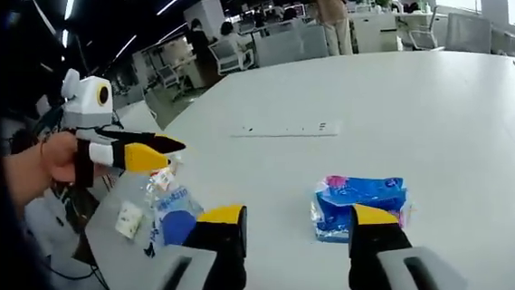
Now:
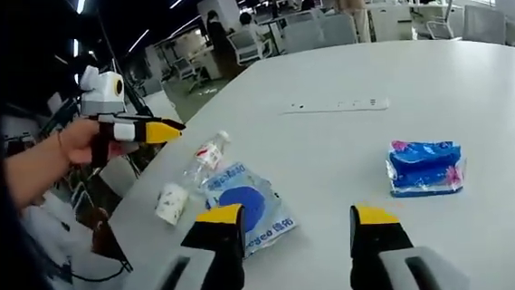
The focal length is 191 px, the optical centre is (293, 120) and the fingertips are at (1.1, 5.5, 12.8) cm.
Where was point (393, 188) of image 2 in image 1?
[317, 232]
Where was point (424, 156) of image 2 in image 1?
[358, 198]
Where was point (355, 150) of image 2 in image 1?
[290, 183]
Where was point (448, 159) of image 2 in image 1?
[390, 203]
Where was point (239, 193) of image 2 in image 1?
[178, 216]
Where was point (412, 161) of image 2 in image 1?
[341, 204]
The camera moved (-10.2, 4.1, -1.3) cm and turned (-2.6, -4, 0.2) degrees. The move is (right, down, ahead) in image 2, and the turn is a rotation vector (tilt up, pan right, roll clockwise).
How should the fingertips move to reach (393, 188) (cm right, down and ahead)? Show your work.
Same point in image 1: (317, 232)
Lens distortion: too large to triangulate
Estimated depth ≈ 25.0 cm
Right of the camera ≈ 15.2 cm
Down from the camera ≈ 10.4 cm
From the fingertips = (right, down, depth) − fingertips = (15.2, 10.4, 25.0) − (1.1, 5.5, 12.8) = (14.1, 4.9, 12.2) cm
Between the fingers? no
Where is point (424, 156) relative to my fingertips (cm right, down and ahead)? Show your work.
Same point in image 1: (358, 198)
Lens distortion: too large to triangulate
Estimated depth ≈ 25.1 cm
Right of the camera ≈ 20.9 cm
Down from the camera ≈ 5.7 cm
From the fingertips = (right, down, depth) − fingertips = (20.9, 5.7, 25.1) − (1.1, 5.5, 12.8) = (19.8, 0.2, 12.3) cm
Between the fingers? no
